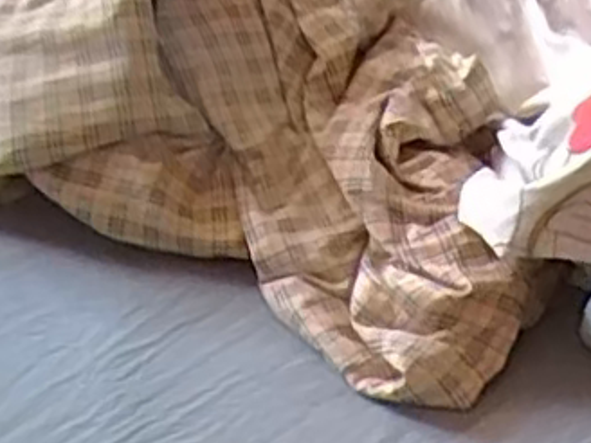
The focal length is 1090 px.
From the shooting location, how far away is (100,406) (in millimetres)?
682

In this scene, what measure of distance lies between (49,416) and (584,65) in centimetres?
51.9

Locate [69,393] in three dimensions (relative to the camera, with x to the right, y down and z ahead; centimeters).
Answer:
(-14.5, 11.0, 69.0)

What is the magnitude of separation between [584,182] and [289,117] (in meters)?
0.274

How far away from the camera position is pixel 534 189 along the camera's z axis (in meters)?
0.659

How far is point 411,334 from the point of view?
718 mm

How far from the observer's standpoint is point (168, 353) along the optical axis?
0.728 m

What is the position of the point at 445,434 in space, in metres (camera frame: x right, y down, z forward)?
(0.096, 0.136, 0.686)

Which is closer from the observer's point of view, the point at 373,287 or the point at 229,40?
the point at 373,287

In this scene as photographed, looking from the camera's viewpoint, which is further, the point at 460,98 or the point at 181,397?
the point at 460,98

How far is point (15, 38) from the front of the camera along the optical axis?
825 millimetres

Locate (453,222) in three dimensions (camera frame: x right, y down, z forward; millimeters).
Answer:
(110, 1, 759)

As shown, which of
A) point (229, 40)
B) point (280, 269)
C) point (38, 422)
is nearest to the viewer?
point (38, 422)

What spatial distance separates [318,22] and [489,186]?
238 millimetres

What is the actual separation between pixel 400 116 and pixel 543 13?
24.4cm

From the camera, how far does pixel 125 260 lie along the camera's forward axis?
31.50 inches

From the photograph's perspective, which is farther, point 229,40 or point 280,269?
point 229,40

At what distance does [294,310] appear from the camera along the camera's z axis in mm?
751

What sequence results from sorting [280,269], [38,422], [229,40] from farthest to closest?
[229,40], [280,269], [38,422]

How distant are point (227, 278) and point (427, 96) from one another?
20.8 cm

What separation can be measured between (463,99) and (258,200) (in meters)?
0.179

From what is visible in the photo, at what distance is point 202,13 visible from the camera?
84.9 centimetres

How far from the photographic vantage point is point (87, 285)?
30.61 inches
